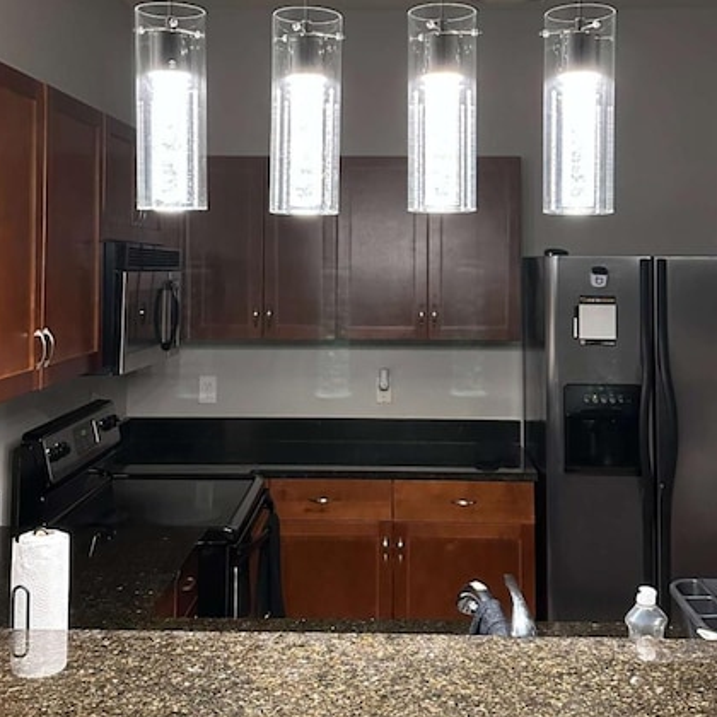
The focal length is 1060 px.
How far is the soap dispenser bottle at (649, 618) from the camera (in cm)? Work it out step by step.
Opposite edges: (637, 589), (656, 658)
True size ≈ 12.7 cm
Size in pixels = √((656 − 637)² + (658 − 589)²) = 72 px
Depth = focal length × true size / size in pixels = 1060 × 12.7 / 72 = 187.0 cm
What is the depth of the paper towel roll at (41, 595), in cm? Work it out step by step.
Opposite edges: (40, 529), (40, 679)
True size ≈ 25.2 cm
Size in pixels = 679 − 529 = 150 px
Depth = focal length × true size / size in pixels = 1060 × 25.2 / 150 = 178.1 cm
